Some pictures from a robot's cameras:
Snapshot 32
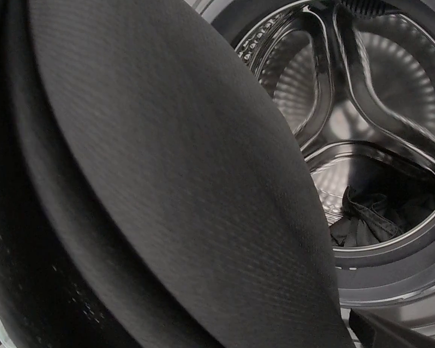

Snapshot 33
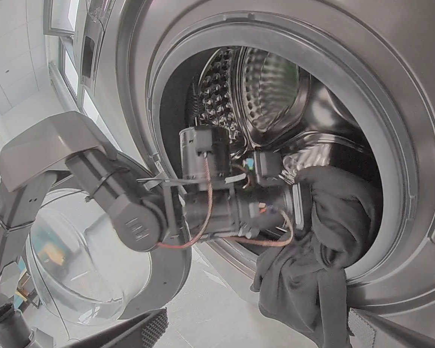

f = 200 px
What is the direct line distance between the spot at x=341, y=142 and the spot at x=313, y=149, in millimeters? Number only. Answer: 73
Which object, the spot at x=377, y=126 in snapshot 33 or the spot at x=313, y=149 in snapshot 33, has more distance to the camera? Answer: spot at x=313, y=149 in snapshot 33
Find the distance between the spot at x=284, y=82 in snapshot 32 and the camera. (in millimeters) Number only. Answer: 417
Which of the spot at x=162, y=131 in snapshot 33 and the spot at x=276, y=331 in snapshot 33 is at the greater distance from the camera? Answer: spot at x=276, y=331 in snapshot 33
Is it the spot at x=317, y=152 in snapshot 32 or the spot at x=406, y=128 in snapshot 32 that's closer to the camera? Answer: spot at x=406, y=128 in snapshot 32
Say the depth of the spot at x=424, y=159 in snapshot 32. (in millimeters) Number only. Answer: 248
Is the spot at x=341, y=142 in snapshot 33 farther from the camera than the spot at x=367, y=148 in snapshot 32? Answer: yes
